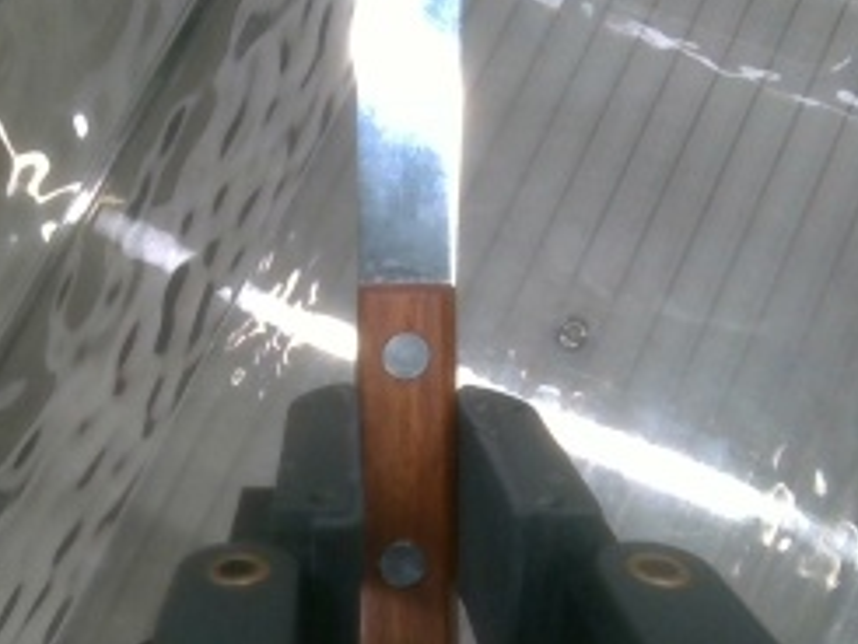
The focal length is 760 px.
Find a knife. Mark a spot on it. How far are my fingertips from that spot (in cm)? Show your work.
Where the fingertips would meet: at (398, 439), depth ≈ 11.2 cm
Knife: at (404, 29), depth ≈ 8.6 cm
Forward = object depth - fingertip depth = 8.6 - 11.2 = -2.6 cm
Right of the fingertips ≈ -0.1 cm
Down from the fingertips ≈ -4.8 cm
Straight-line distance = sqrt(forward^2 + right^2 + down^2) = sqrt((-2.6)^2 + (-0.1)^2 + (-4.8)^2) = 5.5 cm
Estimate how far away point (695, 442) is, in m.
0.167
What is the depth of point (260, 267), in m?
0.181
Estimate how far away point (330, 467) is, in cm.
7.9
